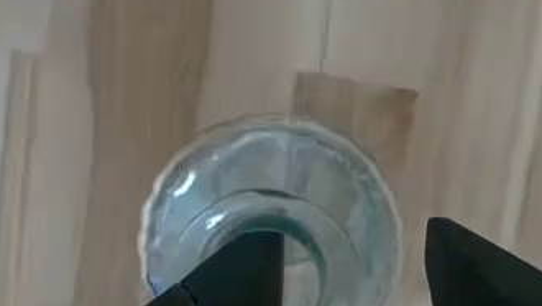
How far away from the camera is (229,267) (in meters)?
0.081

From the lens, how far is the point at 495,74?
18.2 cm

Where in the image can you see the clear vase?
[347,221]

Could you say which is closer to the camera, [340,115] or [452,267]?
[452,267]

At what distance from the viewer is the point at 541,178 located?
0.607 ft

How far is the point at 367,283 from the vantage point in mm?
115

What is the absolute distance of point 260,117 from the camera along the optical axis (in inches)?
7.42

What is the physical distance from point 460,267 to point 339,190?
0.119 ft

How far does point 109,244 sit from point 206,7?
9.1 centimetres

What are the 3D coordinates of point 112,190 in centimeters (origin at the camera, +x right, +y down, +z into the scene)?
(-5.6, 1.3, 19.5)

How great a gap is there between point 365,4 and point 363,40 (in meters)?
0.012

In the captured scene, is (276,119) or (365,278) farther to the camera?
(276,119)

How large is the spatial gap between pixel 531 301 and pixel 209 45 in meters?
0.144

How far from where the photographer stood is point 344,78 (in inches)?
7.29

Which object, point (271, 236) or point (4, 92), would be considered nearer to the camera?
point (271, 236)

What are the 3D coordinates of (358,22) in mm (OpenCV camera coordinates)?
(31, -45, 183)

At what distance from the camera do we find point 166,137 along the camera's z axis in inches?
7.54

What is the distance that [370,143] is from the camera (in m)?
0.187
